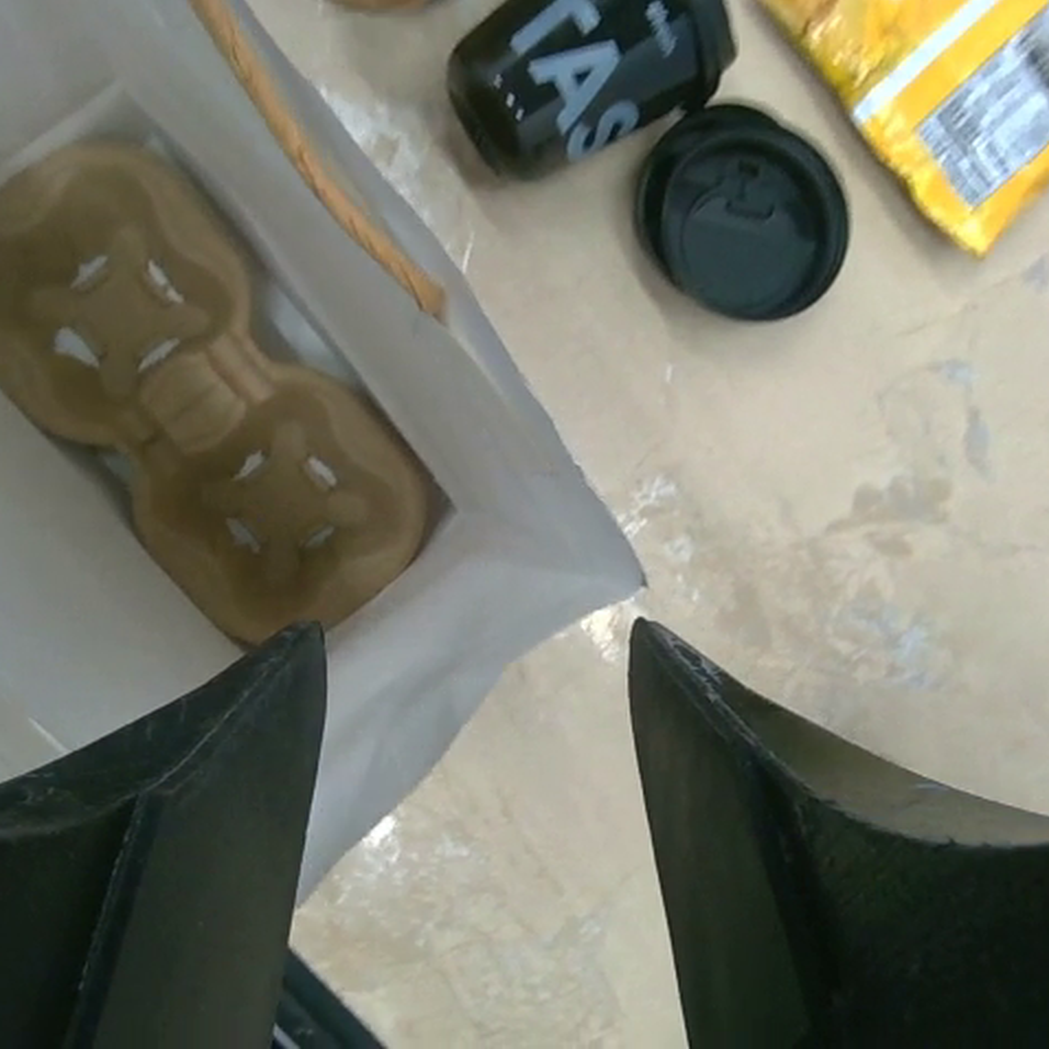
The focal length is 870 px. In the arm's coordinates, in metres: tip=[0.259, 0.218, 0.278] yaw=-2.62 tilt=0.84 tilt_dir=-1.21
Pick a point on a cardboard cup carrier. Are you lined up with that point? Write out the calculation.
Cardboard cup carrier: pixel (183, 446)
Going straight down, the gripper lands at: (388, 550)
Gap right in the image ≈ -0.083 m
Gap up in the image ≈ 0.043 m
Image right, in the arm's axes = (cos(yaw), sin(yaw)) = (cos(-2.62), sin(-2.62)) = (-0.867, -0.498)
Image up, in the arm's axes = (-sin(yaw), cos(yaw)) = (0.498, -0.867)
Move = gap right × image right + gap up × image up = -0.083 × (-0.867, -0.498) + 0.043 × (0.498, -0.867) = (0.093, 0.004) m
Target = tip + move = (0.259, 0.218) + (0.093, 0.004) = (0.352, 0.222) m
Length of the move = √(0.093² + 0.004²) = 0.093 m
Lined up (within 0.02 m)? 0.093 ≥ 0.02, so no
